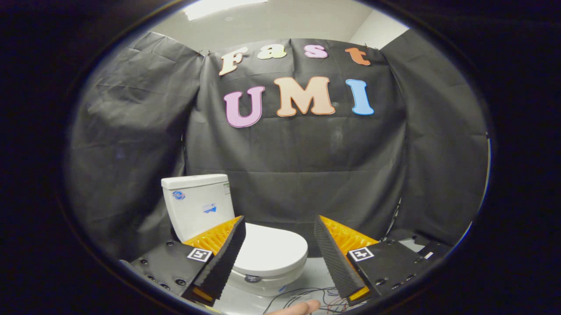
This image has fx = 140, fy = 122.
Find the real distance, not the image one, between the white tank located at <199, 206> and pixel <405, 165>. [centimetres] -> 133.3 centimetres
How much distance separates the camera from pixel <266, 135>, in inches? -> 34.2 inches
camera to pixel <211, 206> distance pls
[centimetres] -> 59.8 centimetres
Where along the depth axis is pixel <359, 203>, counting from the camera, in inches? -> 32.9 inches
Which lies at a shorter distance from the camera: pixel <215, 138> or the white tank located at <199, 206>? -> the white tank located at <199, 206>
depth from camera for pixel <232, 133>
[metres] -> 0.896 metres
